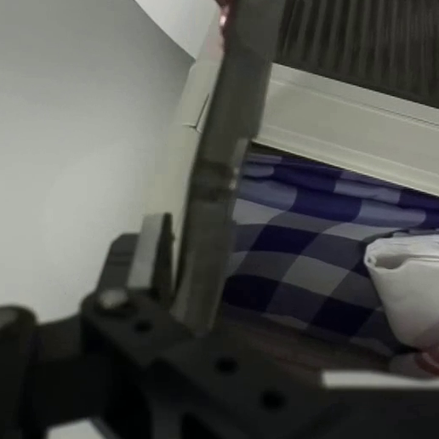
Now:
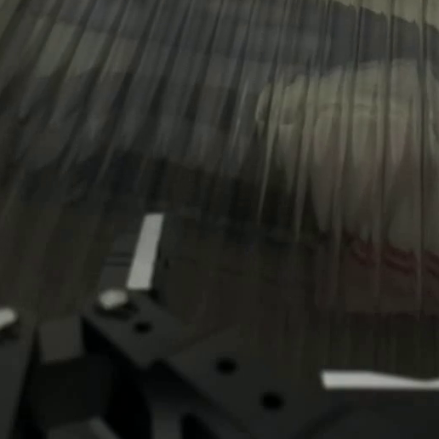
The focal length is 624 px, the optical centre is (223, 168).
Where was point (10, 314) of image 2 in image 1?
on the gripper
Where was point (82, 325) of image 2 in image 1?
on the gripper
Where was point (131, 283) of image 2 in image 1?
on the gripper
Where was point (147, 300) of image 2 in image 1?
on the gripper
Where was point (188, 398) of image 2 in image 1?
on the gripper
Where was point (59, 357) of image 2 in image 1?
on the gripper
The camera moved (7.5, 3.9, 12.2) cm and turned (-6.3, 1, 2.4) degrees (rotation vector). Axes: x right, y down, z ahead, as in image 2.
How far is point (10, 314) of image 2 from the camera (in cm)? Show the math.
Same point in image 1: it moves with the camera, so can't triangulate
Depth ~ 10.8 cm
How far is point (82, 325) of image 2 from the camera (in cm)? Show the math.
Same point in image 1: it moves with the camera, so can't triangulate
Depth ~ 11.2 cm
